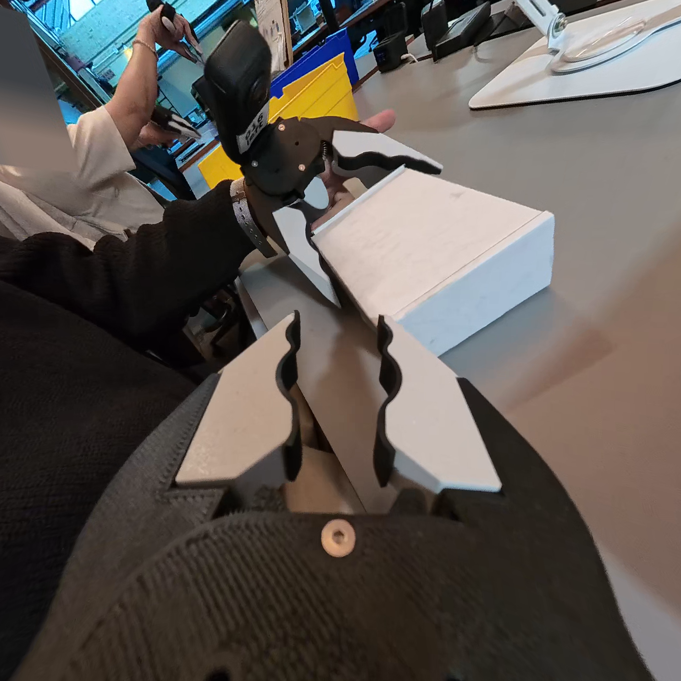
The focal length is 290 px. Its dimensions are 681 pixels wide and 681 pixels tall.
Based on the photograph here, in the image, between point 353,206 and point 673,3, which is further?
point 673,3

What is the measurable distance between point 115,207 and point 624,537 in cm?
110.4

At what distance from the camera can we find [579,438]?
13.2 centimetres

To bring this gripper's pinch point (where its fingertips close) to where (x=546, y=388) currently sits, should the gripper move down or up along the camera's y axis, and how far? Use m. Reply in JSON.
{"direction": "down", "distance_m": 0.039}

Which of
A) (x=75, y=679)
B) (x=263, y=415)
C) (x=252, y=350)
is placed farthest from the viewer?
(x=252, y=350)

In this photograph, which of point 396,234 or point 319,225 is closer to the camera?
point 396,234

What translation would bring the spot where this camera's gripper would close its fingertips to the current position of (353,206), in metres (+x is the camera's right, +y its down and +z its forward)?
(0.012, -0.106, 0.104)

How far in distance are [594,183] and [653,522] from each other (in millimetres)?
222

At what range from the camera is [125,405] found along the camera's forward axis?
24.1cm

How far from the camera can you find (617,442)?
124mm

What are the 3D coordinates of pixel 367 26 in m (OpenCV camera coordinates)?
(0.220, -2.540, 2.313)

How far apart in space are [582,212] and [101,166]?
0.97 m

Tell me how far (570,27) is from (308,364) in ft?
1.78

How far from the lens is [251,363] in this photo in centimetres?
9.7

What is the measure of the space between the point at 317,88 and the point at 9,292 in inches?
20.65

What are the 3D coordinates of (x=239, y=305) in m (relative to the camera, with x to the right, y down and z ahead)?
(-0.567, -0.195, 1.610)

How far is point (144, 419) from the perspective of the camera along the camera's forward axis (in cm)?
24.1

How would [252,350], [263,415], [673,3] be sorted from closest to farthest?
[263,415]
[252,350]
[673,3]

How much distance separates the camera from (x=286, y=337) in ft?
0.37

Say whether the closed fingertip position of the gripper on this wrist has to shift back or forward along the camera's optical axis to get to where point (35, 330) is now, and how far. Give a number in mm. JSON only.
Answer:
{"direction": "forward", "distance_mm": 91}

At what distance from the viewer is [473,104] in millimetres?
373

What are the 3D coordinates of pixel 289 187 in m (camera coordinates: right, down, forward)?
(-0.044, -0.133, 0.249)

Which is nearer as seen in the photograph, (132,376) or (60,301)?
(132,376)

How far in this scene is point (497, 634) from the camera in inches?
1.57

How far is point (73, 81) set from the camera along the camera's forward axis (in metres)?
3.66

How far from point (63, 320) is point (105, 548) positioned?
31.5cm

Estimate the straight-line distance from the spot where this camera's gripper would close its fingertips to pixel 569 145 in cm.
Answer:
26.7
